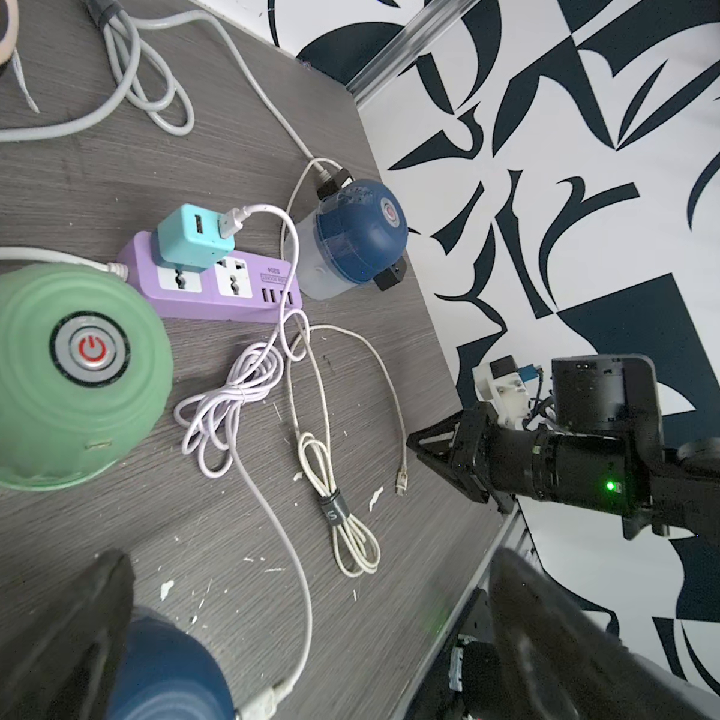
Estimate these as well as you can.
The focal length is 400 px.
If you had to nudge the purple strip @ column 207, row 305 out of the gripper's reach, which direction, right or left, in the camera frame would you nudge it? left
If a cloth is pulled across the picture starting from the right edge, which gets covered first: the green grinder @ column 48, row 375 or the purple strip @ column 207, row 305? the purple strip
Advising a photographer using on-camera flash on two matching objects: which risks being underexposed, the green grinder @ column 48, row 375 or the purple strip @ column 207, row 305? the purple strip
Gripper's leading side when heading for the green grinder @ column 48, row 375, camera view: left or right? left
